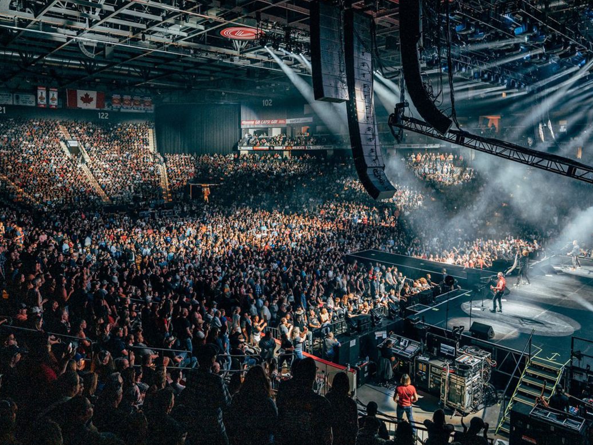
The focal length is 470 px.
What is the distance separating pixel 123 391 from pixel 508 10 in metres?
11.1

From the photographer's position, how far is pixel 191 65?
918 inches

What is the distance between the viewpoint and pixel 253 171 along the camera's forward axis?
34170mm

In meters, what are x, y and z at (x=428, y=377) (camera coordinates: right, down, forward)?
(2.73, 3.19, 9.32)

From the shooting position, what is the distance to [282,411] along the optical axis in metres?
3.39

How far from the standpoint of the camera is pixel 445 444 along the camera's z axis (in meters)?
4.15

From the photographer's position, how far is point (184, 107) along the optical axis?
39.1 meters

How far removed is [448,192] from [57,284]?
22.7m

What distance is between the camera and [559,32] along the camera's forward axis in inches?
482

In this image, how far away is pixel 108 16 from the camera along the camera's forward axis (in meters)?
13.7

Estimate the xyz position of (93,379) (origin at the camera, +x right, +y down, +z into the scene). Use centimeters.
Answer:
(-176, 138, 418)

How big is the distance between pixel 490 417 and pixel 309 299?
5.18 metres

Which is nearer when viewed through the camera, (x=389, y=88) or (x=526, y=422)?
(x=526, y=422)

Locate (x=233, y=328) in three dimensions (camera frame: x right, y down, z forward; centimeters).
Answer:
(-124, 212, 940)

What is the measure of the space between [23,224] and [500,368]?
15.6 m

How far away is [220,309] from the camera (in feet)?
32.6

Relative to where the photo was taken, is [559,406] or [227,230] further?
[227,230]

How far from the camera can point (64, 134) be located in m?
34.5

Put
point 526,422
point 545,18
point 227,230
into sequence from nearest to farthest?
point 526,422, point 545,18, point 227,230

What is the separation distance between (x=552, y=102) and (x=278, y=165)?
722 inches

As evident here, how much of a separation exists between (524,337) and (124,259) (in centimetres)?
1103

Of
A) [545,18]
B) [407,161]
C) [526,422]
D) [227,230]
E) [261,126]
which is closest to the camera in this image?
[526,422]

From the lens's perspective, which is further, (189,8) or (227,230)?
(227,230)
